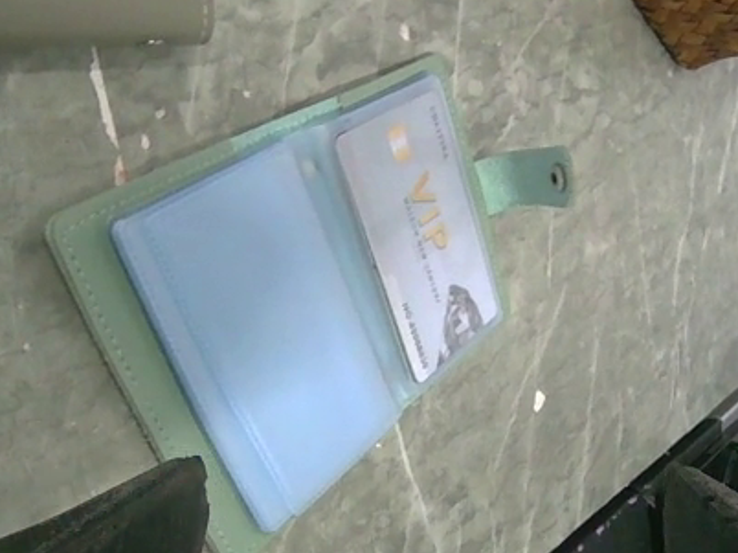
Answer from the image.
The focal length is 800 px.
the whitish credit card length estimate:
9cm
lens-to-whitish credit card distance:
26cm
